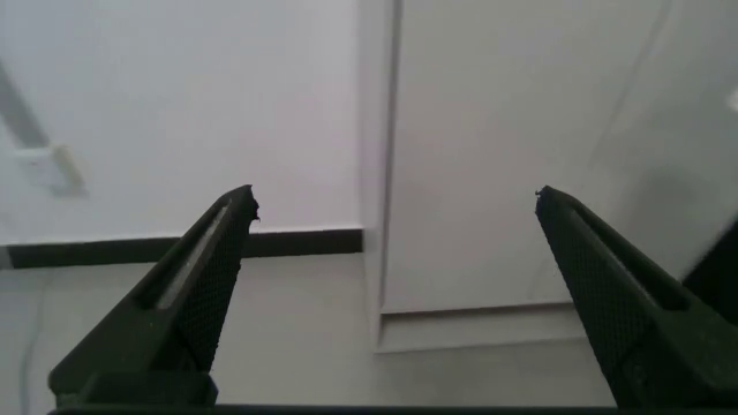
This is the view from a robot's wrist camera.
### Depth-wise, which is further back, pixel (213, 50) or pixel (506, 309)? Return JSON.
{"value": "pixel (506, 309)"}

### At what distance from the camera does pixel (390, 288) appear? (in millimeters) Return JSON.
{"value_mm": 462}

### Please compute the straight-line distance between pixel (390, 288) and pixel (520, 51). (in millimeters) Return JSON.
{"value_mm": 293}

### depth of pixel (556, 102)
(in millimeters) Return JSON.
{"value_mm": 317}

### Estimate how far from the lens pixel (336, 119) is. (in millimeters) Return JSON.
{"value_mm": 550}

### Judging from the image, how far is pixel (213, 50) from pixel (586, 394)? (in millimeters) Return JSON.
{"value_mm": 705}

### From where this photo was taken, how far away is pixel (520, 51)? (in millimeters) Return JSON.
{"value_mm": 287}

### What distance is pixel (586, 394) from the camera at? (in millimeters) Return JSON.
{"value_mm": 540}

